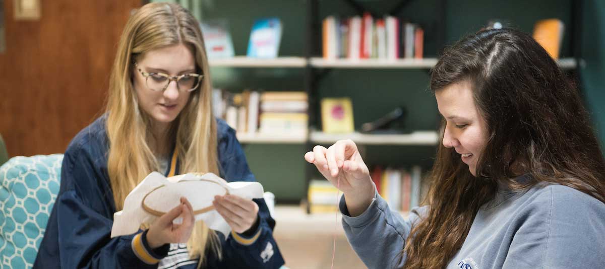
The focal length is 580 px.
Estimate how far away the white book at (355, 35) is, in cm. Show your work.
Opposite edges: (355, 16), (353, 59)
Real size ~ 28.4 cm
Apparent size = sqrt((355 - 353)**2 + (59 - 16)**2) = 43 px
Distance from the camera = focal length * real size / apparent size = 580 * 28.4 / 43 = 383.1 cm
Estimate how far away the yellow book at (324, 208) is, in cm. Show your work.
Opposite edges: (310, 209), (337, 209)
Real size ~ 18.4 cm
Apparent size = 337 - 310 = 27 px
Distance from the camera = focal length * real size / apparent size = 580 * 18.4 / 27 = 395.3 cm
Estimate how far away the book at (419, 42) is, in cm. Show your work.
Opposite edges: (419, 26), (418, 58)
Real size ~ 21.0 cm
Apparent size = sqrt((419 - 418)**2 + (58 - 26)**2) = 32 px
Distance from the camera = focal length * real size / apparent size = 580 * 21.0 / 32 = 380.6 cm
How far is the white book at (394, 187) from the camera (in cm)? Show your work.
Opposite edges: (396, 169), (393, 210)
Real size ~ 27.2 cm
Apparent size = sqrt((396 - 393)**2 + (210 - 169)**2) = 41 px
Distance from the camera = focal length * real size / apparent size = 580 * 27.2 / 41 = 384.8 cm
